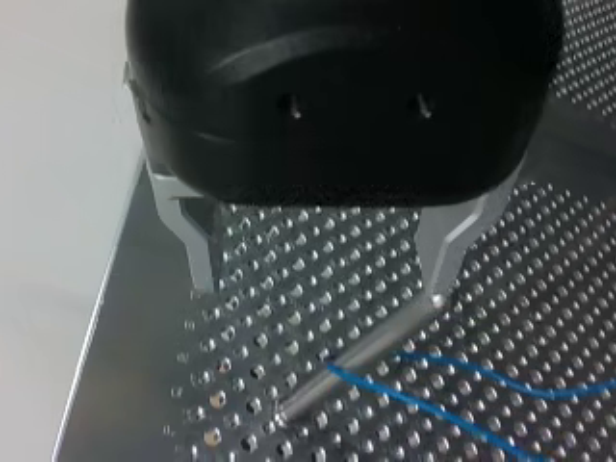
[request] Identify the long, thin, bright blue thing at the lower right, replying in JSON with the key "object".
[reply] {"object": "blue cord or wire"}
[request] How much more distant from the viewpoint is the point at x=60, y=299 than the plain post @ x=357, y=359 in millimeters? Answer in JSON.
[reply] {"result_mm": 65}
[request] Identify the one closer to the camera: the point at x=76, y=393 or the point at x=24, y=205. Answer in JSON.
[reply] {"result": "point at x=76, y=393"}
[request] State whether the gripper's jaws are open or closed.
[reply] The gripper's jaws are open.
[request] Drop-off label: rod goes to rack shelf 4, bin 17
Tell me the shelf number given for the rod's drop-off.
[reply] The rod goes to shelf 4.
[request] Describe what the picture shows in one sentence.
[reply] A black gripper with two grey metal fingers hovers over a perforated metal surface, where a silver rod lies near some blue cord.
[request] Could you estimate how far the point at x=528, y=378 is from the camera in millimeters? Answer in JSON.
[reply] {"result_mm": 406}
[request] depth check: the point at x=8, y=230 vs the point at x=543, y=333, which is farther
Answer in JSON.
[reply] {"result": "point at x=543, y=333"}
